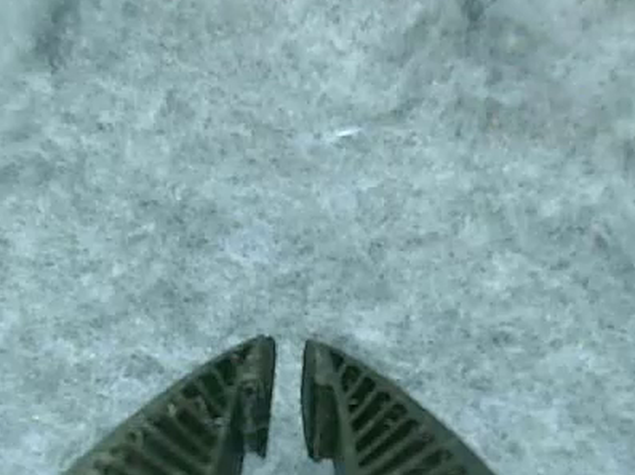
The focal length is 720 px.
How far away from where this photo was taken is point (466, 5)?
0.466 ft

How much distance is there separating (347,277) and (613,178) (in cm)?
5.3

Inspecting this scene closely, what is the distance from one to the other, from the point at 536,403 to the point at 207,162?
78 millimetres

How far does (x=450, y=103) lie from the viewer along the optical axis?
14.0 cm

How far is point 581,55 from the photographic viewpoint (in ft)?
0.452

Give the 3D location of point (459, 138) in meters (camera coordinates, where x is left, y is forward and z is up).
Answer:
(-0.028, 0.139, 0.019)

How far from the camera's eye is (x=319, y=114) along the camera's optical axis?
0.143 m

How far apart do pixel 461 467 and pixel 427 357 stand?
0.129 ft

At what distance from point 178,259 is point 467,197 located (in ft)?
0.190

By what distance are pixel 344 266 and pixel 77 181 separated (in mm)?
57

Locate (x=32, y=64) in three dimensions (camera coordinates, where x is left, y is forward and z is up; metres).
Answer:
(0.059, 0.152, 0.036)

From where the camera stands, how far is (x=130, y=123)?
0.148 metres

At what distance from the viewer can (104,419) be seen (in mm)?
141

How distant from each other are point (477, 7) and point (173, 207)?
72 millimetres

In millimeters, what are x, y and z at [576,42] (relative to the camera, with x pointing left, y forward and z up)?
(-50, 138, 38)

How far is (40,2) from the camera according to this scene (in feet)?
0.505

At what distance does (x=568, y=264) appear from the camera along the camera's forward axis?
13.3 centimetres

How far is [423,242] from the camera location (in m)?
0.137
